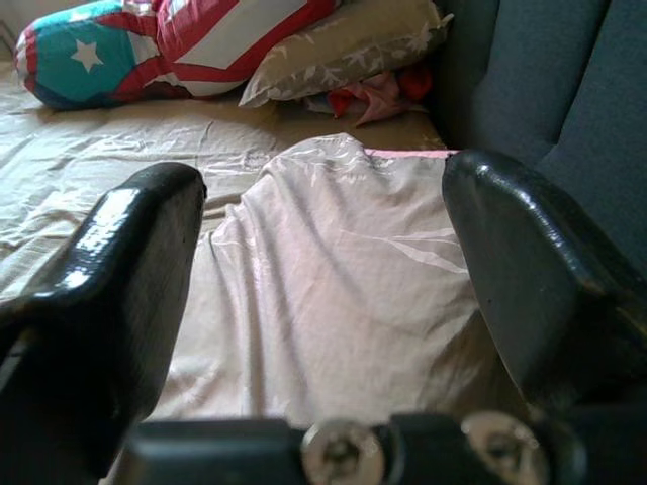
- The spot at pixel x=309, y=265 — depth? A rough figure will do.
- approx. 43 cm
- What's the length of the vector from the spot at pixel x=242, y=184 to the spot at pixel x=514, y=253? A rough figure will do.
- approx. 72 cm
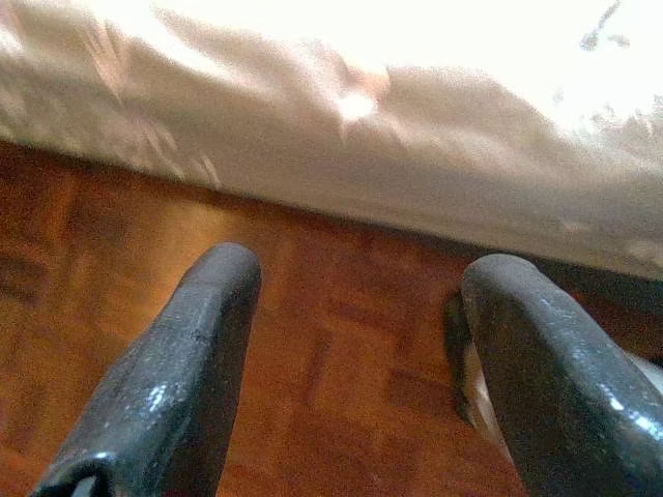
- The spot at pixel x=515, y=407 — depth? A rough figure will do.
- approx. 8 cm
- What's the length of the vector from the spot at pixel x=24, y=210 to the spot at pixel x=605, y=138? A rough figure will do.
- approx. 101 cm
